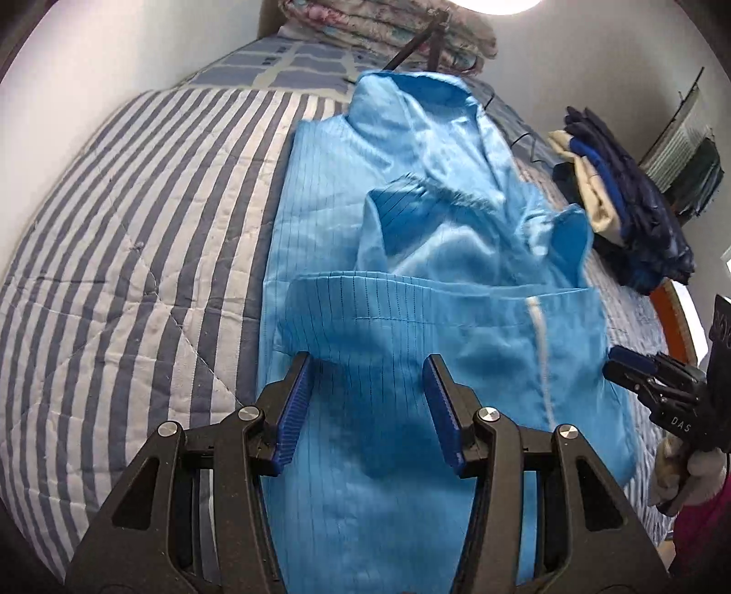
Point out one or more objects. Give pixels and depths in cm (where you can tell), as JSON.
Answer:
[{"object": "blue coat", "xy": [411, 320], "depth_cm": 13.4}, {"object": "ring-light stand", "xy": [435, 56]}]

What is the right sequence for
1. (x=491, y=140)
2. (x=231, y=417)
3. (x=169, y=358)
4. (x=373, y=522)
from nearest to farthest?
(x=231, y=417), (x=373, y=522), (x=169, y=358), (x=491, y=140)

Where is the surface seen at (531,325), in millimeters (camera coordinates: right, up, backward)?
(109, -25, -161)

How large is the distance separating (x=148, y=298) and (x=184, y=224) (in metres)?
0.062

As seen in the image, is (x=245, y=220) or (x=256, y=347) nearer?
(x=256, y=347)

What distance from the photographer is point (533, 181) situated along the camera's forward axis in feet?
1.393

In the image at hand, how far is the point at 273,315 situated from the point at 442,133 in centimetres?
32.7

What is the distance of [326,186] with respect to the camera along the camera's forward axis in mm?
208

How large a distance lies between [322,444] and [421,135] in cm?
31.9

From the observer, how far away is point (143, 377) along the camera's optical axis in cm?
11.0

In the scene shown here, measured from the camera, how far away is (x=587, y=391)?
0.544 feet

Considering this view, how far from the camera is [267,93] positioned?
30.1cm

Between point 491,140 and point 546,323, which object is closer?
point 546,323

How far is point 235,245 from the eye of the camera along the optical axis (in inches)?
6.80

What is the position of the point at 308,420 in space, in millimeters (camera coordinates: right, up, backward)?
(-26, -60, -116)

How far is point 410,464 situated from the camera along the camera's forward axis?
0.114 m

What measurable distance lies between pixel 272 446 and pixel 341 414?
54 millimetres

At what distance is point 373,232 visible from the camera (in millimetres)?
165
